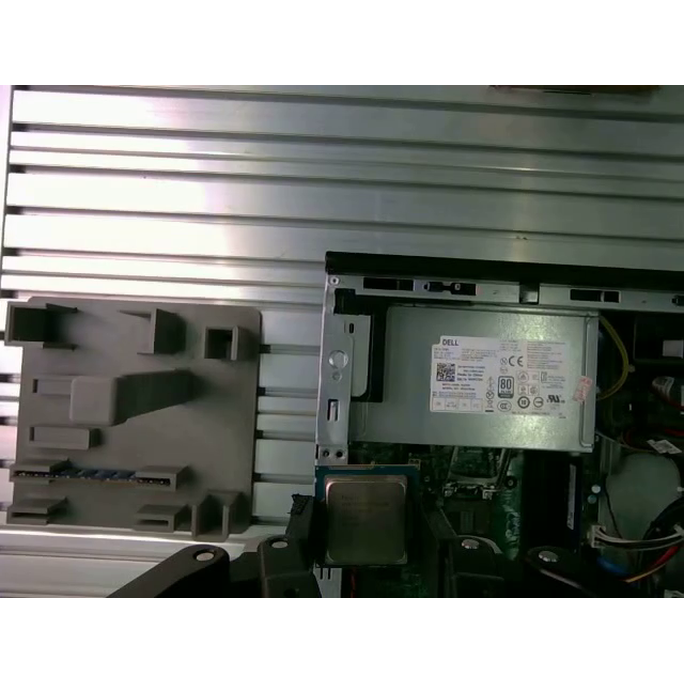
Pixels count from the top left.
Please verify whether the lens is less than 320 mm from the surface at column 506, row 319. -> Yes.
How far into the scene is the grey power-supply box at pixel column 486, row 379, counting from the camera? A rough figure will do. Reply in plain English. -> Around 234 mm.
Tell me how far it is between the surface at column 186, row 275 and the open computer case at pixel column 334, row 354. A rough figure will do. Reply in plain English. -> Looks like 235 mm.
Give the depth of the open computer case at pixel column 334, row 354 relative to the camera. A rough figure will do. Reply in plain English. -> It's roughly 221 mm from the lens.
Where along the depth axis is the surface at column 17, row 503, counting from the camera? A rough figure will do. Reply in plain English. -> Maybe 366 mm.
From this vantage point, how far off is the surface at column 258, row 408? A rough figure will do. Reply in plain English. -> 391 mm.
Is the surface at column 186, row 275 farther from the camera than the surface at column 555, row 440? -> Yes.
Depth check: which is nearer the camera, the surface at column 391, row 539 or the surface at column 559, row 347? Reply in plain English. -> Should be the surface at column 391, row 539.
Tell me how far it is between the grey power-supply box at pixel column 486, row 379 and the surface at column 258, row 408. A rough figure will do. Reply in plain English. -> It comes to 226 mm.
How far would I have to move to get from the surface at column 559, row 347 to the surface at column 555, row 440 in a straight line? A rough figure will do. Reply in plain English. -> Around 52 mm.
